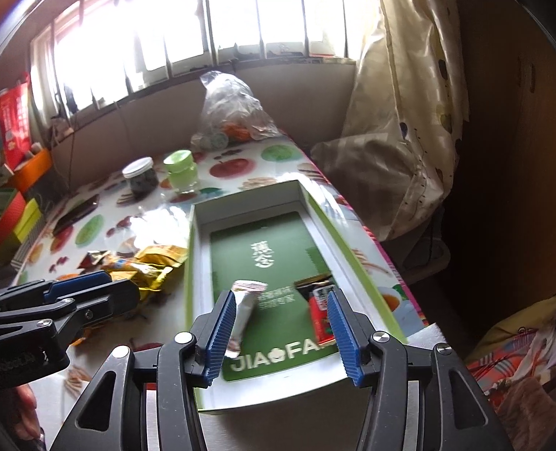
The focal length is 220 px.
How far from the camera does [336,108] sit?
64.3 cm

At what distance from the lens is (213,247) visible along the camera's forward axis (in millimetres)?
261

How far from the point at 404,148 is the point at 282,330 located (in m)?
0.559

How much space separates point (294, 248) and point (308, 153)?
52.2cm

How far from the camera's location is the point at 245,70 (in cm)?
53.3

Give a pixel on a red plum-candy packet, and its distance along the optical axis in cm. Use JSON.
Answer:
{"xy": [318, 316], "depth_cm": 16.2}

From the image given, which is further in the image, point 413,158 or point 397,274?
point 413,158

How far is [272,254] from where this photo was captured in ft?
0.792

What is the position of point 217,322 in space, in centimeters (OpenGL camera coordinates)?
(-2.7, -4.2, -8.7)

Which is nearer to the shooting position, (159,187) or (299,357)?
(299,357)

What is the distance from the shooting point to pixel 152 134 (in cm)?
56.9

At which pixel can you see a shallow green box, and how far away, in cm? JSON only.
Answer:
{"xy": [189, 279], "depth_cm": 18.8}

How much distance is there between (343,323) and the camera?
0.085 metres

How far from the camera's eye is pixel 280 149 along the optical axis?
476mm

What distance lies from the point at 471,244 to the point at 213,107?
34.62 inches

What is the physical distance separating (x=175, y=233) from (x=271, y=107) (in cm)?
50.6

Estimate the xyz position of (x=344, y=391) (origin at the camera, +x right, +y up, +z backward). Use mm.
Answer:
(50, -123, -125)

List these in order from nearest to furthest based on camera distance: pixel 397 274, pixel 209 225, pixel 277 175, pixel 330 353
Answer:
pixel 330 353 < pixel 397 274 < pixel 209 225 < pixel 277 175

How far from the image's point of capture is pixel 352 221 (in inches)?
10.82

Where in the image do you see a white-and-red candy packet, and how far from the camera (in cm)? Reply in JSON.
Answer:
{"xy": [244, 308], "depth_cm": 17.5}
